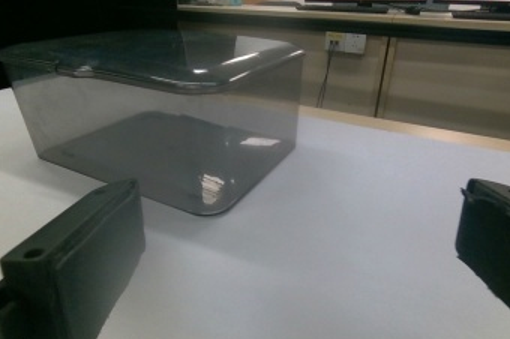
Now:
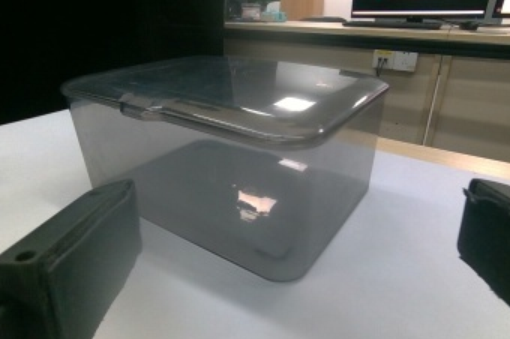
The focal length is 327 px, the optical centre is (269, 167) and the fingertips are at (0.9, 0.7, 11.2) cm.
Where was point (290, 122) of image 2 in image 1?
[204, 72]
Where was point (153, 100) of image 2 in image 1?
[84, 61]
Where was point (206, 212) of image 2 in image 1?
[140, 162]
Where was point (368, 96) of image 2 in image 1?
[284, 57]
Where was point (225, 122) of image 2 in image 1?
[147, 75]
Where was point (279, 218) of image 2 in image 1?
[201, 159]
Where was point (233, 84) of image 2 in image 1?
[160, 48]
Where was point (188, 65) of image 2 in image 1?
[125, 36]
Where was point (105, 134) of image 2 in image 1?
[45, 99]
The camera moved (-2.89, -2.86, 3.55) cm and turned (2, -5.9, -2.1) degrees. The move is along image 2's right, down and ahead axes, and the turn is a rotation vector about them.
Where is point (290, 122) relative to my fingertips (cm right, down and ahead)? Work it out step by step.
Match in image 1: (204, 72)
Lens distortion: small
Without the rotation = (204, 72) rotated by (-2, 5.9, 2.1) degrees = (242, 84)
Disparity in x = 242 - 290 = -48 px
Pixels from centre = 242 - 269 = -27 px
Depth = (focal length * move right - pixels from centre * move ahead) / disparity = (327 * (-2.89) - (-27) * 3.55) / (-48) = (-945.03 - (-95.85)) / (-48) = -849.18 / (-48) = 17.7 cm
Right of the camera = (x - centre x) * depth / focal length = (290 - 269) * 17.7 / 327 = 1.1 cm
Down from the camera = (y - centre y) * depth / focal length = (122 - 167) * 17.7 / 327 = -2.4 cm
Offset = (right, down, depth) - fingertips = (1.1, -2.4, 17.7) - (0.9, 0.7, 11.2) = (0.2, -3.1, 6.5) cm
Between the fingers? no
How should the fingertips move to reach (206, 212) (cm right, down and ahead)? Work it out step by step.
Match in image 1: (140, 162)
Lens distortion: small
Without the rotation = (140, 162) rotated by (-2, 5.9, 2.1) degrees = (178, 169)
Disparity in y = 169 - 212 = -43 px
Pixels from centre = 169 - 167 = 2 px
Depth = (focal length * move down - pixels from centre * move ahead) / disparity = (327 * (-2.86) - 2 * 3.55) / (-43) = (-935.22 - 7.1) / (-43) = -942.32 / (-43) = 21.9 cm
Right of the camera = (x - centre x) * depth / focal length = (206 - 269) * 21.9 / 327 = -4.2 cm
Down from the camera = (y - centre y) * depth / focal length = (212 - 167) * 21.9 / 327 = 3.0 cm
Offset = (right, down, depth) - fingertips = (-4.2, 3.0, 21.9) - (0.9, 0.7, 11.2) = (-5.1, 2.3, 10.7) cm
Between the fingers? no
